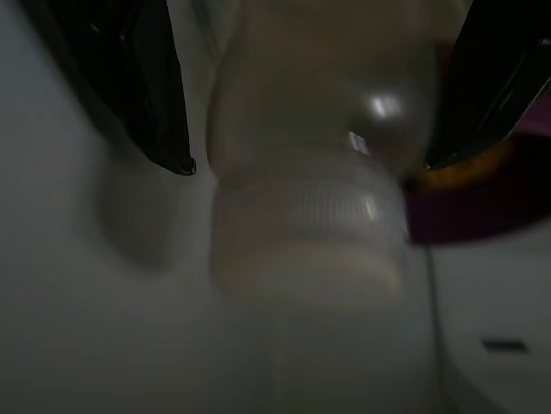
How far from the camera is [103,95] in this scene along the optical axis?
76 mm

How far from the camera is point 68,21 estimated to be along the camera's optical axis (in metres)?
0.064

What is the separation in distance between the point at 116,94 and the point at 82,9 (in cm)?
1.6

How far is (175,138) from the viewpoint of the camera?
90mm

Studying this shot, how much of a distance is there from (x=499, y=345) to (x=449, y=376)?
42mm

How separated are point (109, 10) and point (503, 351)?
11.96 inches

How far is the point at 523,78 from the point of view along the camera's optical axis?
0.072 meters

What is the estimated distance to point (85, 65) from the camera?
7.0cm

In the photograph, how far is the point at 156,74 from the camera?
0.079 meters

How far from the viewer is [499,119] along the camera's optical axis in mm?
81

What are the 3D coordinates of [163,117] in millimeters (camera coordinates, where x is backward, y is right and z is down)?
(-84, -23, -19)

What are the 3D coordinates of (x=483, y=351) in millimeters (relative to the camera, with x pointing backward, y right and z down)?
(-272, 144, 100)

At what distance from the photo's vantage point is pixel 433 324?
295 mm

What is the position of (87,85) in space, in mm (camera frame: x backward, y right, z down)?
(-75, -35, -23)

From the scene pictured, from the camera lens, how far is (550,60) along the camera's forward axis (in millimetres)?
68
